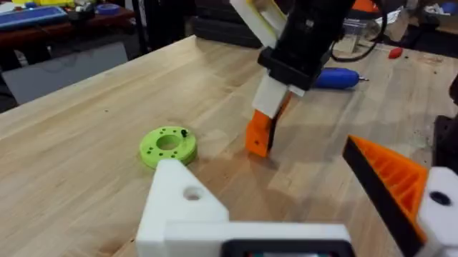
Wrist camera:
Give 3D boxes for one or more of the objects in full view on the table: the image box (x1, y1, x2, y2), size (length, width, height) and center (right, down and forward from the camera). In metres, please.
- green plastic ring: [140, 126, 197, 168], [0.086, 0.074, 0.022], [-0.096, 0.031, 0.417] m

